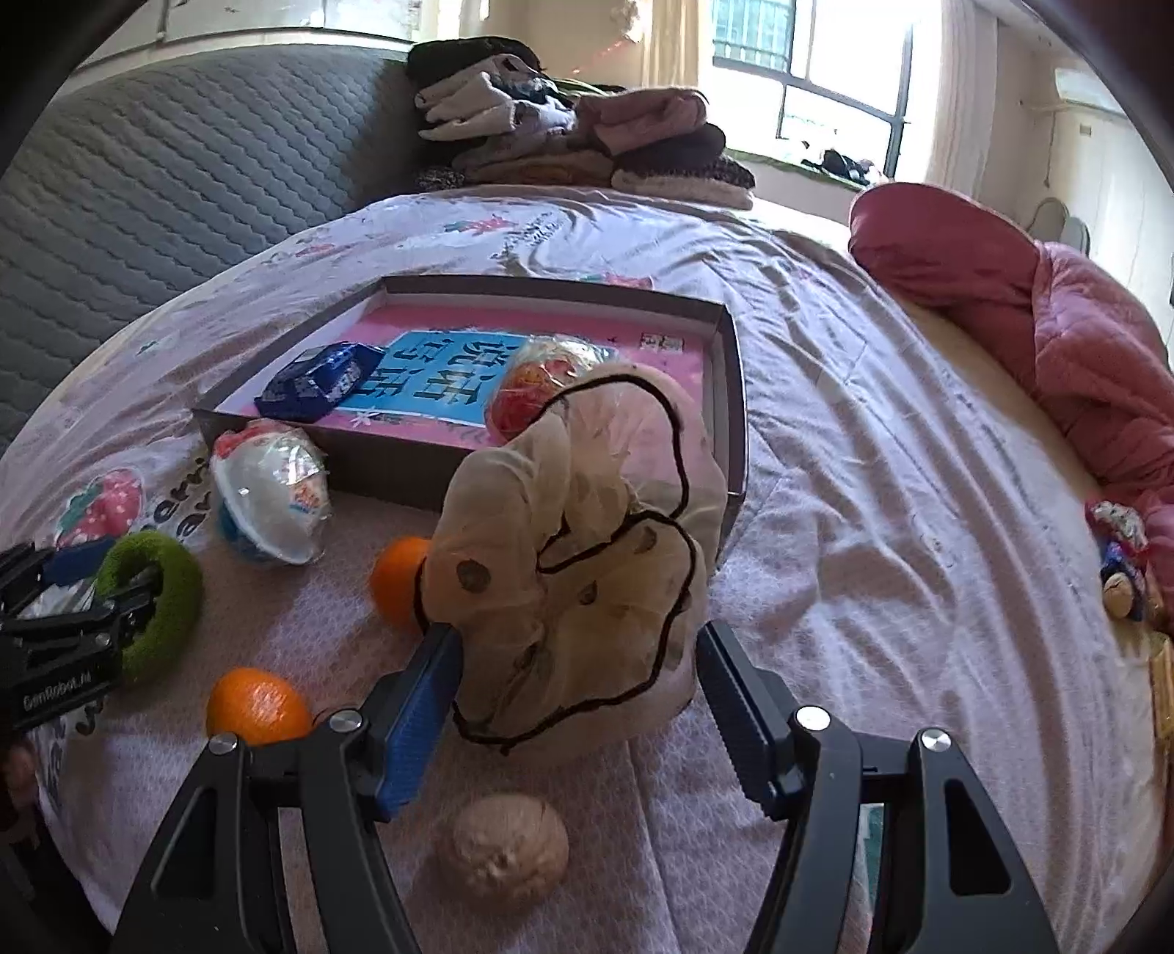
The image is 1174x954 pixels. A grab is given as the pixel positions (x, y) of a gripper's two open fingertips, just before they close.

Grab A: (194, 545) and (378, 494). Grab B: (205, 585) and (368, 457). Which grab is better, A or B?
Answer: A

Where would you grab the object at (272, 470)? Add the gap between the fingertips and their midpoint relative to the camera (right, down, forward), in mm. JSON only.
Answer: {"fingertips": [[197, 531], [377, 478]], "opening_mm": 89, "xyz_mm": [-122, -3, 152]}

